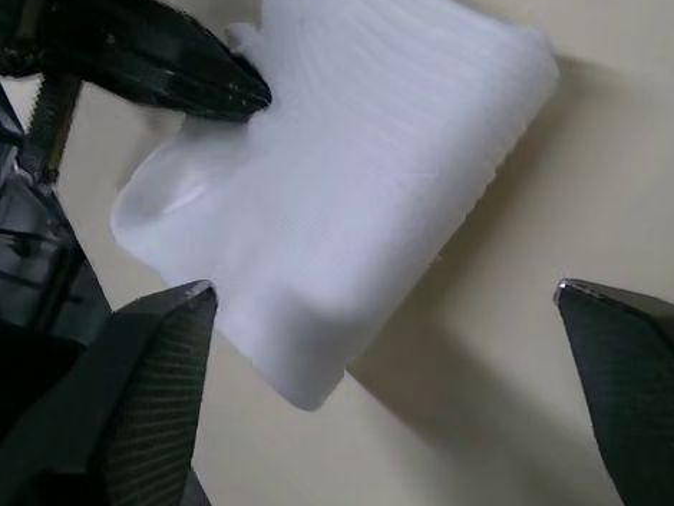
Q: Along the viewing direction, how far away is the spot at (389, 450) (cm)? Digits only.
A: 11.9
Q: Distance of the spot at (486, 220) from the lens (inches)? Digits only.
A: 4.5
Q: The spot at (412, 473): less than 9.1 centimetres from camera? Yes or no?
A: no
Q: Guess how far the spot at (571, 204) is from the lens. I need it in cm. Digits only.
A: 10.4
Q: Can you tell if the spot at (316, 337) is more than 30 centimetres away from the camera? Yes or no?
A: no
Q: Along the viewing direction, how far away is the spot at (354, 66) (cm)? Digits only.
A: 14.0
